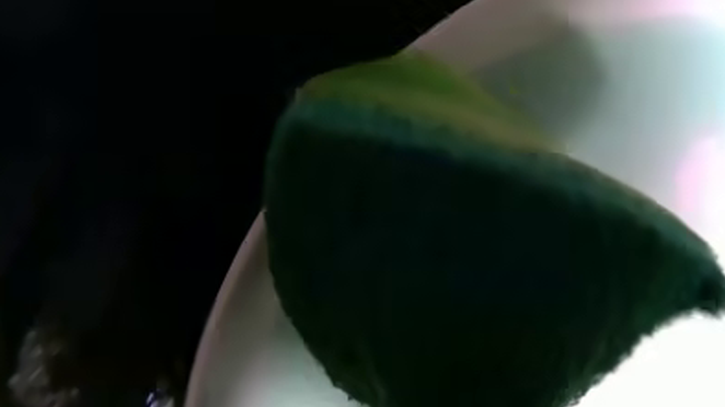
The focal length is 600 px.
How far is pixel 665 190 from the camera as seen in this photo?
0.358ft

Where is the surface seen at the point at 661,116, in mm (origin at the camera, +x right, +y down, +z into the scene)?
(55, -16, 105)

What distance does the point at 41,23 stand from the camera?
0.314 ft

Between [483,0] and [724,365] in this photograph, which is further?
[724,365]

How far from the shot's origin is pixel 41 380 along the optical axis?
0.347ft

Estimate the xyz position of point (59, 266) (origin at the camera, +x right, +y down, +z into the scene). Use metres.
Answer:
(-0.047, 0.010, 0.102)

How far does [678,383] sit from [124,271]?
111mm

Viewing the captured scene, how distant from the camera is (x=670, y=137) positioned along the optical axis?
106 mm

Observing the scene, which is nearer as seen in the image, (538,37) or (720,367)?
(538,37)

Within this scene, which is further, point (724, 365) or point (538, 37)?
point (724, 365)

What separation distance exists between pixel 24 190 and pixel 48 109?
0.043 feet

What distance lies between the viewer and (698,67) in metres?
0.104

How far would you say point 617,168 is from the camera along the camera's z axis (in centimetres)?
10.7

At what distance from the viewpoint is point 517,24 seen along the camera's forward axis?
0.097 meters

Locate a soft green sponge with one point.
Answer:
(470,286)

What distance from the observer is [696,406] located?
120 millimetres

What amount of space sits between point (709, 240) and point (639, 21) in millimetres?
47
